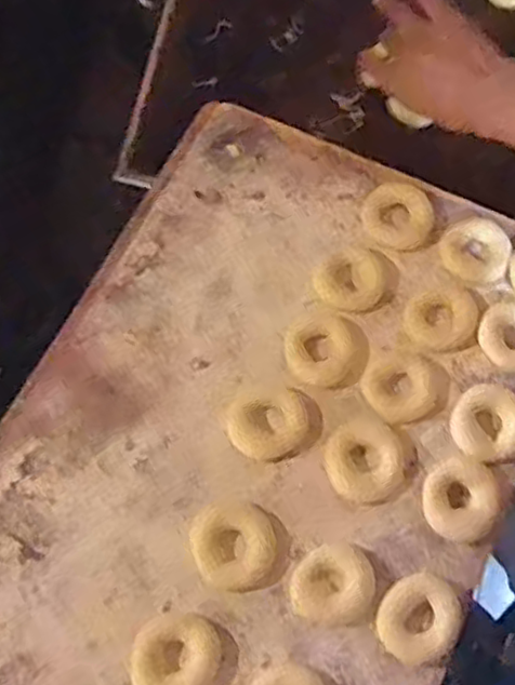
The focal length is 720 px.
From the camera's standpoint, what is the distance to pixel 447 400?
25.06 inches

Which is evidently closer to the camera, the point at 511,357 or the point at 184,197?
the point at 511,357

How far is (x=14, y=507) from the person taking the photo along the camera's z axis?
64.0 cm

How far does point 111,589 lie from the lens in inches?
24.21

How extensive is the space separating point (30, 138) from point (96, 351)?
373mm

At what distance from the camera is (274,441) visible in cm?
63.3

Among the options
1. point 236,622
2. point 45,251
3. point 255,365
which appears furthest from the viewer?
point 45,251

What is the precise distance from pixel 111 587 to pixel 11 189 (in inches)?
20.53

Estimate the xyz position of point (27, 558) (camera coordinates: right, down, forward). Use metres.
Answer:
(-0.192, 0.181, 0.627)

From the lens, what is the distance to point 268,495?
2.038 feet

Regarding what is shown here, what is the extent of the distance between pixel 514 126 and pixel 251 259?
0.264 metres

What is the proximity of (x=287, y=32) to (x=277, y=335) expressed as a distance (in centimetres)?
38.0

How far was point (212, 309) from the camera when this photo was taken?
2.217 feet

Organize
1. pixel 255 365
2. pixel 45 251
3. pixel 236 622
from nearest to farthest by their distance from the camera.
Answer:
pixel 236 622, pixel 255 365, pixel 45 251

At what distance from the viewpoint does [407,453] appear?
0.626 meters

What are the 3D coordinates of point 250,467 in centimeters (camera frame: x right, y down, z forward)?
(-0.5, 10.7, 62.8)

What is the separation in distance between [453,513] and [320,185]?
0.332 metres

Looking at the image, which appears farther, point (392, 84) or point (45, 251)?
point (45, 251)

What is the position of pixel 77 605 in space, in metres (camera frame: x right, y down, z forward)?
(-0.147, 0.216, 0.612)

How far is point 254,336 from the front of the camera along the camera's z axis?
2.177ft

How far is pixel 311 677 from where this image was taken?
22.79 inches

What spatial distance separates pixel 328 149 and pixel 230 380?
0.833 feet

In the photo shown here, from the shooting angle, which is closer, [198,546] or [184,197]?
[198,546]
